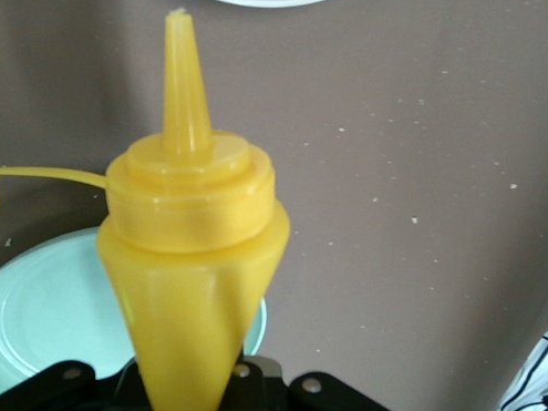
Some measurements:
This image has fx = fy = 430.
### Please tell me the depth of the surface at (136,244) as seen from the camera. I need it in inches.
Approx. 3.8 in.

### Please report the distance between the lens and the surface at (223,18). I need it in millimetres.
Approx. 208 mm.

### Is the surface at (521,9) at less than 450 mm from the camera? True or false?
True.

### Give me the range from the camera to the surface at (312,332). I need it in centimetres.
Approx. 38.8 cm.

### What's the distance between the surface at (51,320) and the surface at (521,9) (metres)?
Approx. 0.355 m.

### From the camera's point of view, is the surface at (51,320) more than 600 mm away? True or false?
False.

